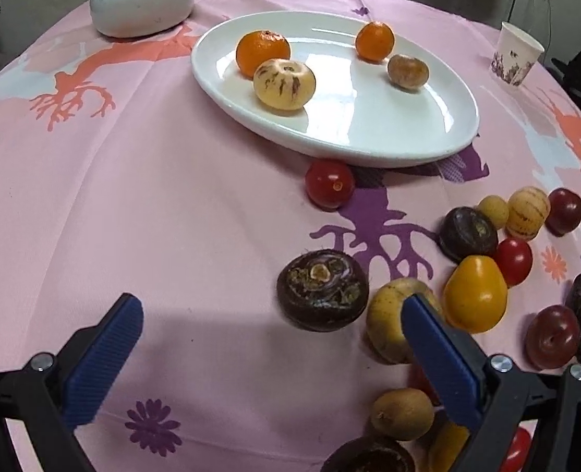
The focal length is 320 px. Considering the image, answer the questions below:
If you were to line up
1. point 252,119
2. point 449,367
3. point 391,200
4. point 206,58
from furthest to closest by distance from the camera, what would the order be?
point 206,58 → point 391,200 → point 252,119 → point 449,367

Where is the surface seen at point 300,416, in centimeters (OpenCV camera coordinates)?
(0.6, 8.3, 13.1)

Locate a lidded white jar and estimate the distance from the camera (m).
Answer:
[141,3], 0.256 m

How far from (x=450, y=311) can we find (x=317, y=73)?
0.233 metres

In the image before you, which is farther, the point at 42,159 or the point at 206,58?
the point at 206,58

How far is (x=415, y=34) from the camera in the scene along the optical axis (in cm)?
37.5

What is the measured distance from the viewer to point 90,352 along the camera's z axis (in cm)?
7.2

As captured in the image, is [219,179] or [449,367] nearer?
[449,367]

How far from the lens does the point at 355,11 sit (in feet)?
1.262

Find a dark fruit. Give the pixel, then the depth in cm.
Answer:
(323, 290), 14.4 cm

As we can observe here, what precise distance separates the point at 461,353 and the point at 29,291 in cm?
20.0

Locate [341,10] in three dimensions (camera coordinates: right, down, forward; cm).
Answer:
(8.0, -32.2, 37.6)

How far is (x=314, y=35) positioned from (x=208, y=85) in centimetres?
18.7

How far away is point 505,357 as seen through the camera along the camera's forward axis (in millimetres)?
71

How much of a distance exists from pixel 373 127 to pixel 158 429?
0.242 m

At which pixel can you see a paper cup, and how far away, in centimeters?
(516, 56), 29.9 centimeters

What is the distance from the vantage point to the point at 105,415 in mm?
113

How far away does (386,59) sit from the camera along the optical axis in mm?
305

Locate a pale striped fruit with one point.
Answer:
(284, 84)

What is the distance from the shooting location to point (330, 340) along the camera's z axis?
0.501ft

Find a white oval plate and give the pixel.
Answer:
[375,144]

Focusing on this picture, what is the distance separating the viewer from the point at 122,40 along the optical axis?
0.291 metres
